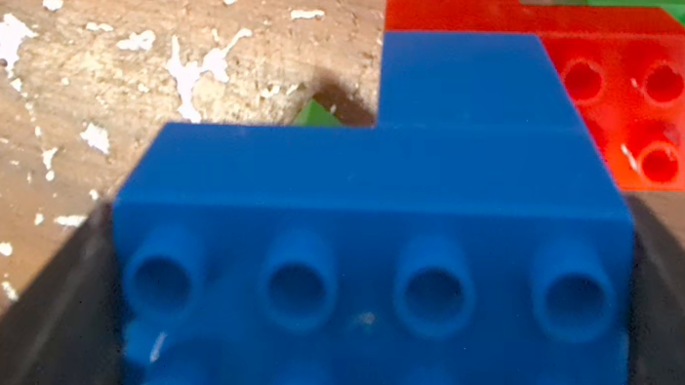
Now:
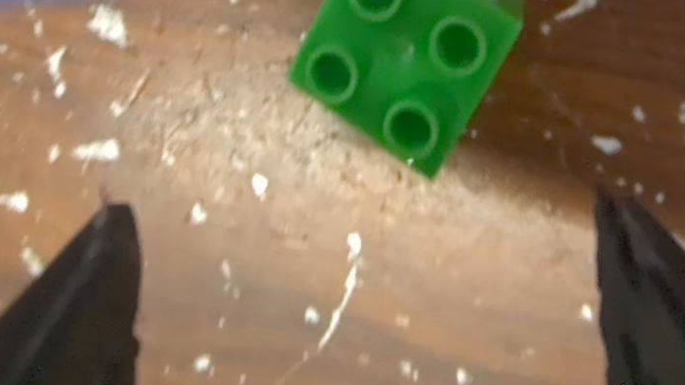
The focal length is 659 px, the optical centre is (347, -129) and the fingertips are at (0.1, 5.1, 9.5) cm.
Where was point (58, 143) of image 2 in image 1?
[43, 212]
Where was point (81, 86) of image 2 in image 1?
[68, 176]
